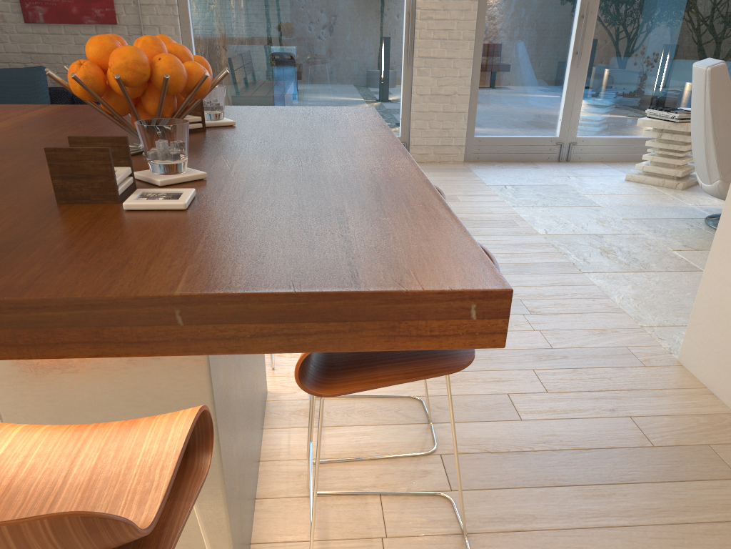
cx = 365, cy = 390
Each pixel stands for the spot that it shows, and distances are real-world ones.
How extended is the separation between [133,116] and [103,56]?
0.42 feet

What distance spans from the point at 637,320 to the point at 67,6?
518 centimetres

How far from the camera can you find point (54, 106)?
6.53 feet

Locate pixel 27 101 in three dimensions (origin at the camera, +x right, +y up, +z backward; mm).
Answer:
(-2676, 2289, -4926)

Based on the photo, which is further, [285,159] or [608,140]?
[608,140]

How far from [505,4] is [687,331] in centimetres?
437

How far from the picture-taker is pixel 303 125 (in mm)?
1719

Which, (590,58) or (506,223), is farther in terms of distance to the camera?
(590,58)

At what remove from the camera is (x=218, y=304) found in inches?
26.1

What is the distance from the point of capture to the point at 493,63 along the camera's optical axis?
571cm

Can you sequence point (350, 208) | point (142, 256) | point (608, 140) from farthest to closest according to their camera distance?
point (608, 140), point (350, 208), point (142, 256)

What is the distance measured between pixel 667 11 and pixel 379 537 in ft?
20.0

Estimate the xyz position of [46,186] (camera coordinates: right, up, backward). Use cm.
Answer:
(-54, 35, -106)

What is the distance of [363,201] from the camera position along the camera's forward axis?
1.01 meters

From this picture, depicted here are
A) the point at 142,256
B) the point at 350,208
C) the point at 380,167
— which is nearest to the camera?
the point at 142,256

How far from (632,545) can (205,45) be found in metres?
5.54

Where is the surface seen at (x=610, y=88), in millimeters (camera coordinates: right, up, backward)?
(2323, 2854, -5895)

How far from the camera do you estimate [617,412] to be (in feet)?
7.17

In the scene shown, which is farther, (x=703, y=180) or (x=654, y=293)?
(x=703, y=180)

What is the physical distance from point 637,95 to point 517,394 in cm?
506

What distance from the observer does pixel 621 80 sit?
19.2 ft

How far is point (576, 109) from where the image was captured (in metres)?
5.90

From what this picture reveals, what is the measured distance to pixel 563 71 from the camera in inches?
228
